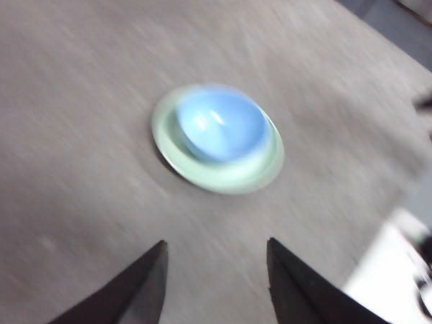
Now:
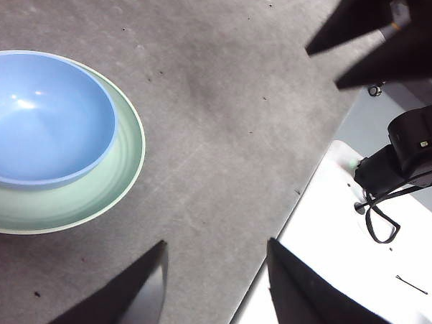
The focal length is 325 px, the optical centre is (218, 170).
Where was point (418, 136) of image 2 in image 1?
out of view
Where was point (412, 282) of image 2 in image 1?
out of view
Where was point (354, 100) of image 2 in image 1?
[424, 170]
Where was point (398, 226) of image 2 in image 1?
out of view
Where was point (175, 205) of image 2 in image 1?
[240, 271]
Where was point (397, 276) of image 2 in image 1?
out of view
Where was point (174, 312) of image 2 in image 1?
out of view
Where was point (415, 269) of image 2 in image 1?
out of view
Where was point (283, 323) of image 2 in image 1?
on the gripper
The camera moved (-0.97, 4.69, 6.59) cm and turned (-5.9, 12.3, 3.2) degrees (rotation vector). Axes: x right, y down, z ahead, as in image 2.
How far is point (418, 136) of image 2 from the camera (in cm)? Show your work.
Match in image 1: out of view, so can't triangulate
Depth by eye ≈ 39.3 cm
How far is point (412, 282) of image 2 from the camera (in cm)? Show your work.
Match in image 1: out of view, so can't triangulate
Depth by eye ≈ 45.4 cm
